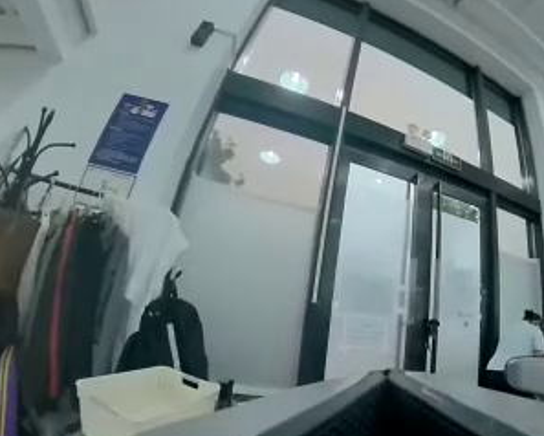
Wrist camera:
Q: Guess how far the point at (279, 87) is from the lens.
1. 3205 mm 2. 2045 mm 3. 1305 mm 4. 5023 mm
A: 2
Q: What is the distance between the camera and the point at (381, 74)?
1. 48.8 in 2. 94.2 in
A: 2
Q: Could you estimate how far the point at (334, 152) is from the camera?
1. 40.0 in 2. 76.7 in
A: 2
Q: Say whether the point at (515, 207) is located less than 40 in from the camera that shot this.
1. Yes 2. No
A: 2
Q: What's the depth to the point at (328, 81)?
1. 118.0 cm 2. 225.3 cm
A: 2
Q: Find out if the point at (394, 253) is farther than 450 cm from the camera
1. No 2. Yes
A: 1
